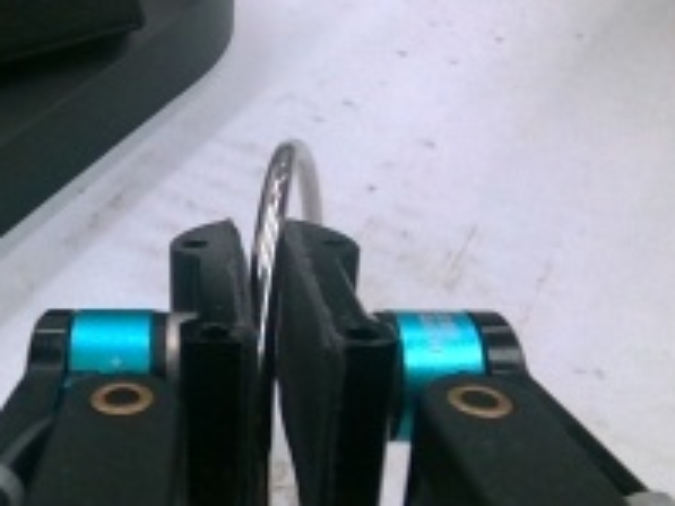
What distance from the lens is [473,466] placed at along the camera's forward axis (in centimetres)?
6.6

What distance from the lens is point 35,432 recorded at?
70 millimetres

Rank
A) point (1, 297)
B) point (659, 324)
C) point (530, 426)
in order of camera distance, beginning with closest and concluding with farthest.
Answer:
point (530, 426)
point (1, 297)
point (659, 324)

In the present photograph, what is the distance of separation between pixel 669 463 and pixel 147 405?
15.4cm

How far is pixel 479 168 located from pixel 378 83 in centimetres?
5.4

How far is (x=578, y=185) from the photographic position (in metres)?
0.25

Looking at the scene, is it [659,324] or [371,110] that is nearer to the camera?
[659,324]

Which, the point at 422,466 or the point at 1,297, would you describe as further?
the point at 1,297

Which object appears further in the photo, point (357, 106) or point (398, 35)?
point (398, 35)

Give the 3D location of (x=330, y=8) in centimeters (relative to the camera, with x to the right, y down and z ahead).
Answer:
(-0.4, -10.2, 31.6)

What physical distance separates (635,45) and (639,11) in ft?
0.10

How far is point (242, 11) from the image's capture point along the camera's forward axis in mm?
308

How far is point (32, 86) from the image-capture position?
0.830 ft

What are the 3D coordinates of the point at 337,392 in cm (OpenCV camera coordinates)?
(0.0, 1.5, 8.1)

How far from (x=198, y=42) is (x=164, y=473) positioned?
220 mm

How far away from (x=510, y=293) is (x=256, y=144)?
94 mm

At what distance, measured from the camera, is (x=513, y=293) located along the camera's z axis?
21.7cm

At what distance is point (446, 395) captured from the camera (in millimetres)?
76

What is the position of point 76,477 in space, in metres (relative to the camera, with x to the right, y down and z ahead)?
(-0.022, 0.019, 0.058)

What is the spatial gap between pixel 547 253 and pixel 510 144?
0.05m

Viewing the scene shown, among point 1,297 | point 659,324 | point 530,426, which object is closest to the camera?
point 530,426

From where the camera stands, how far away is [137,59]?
22.8 centimetres

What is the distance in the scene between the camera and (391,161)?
251 mm
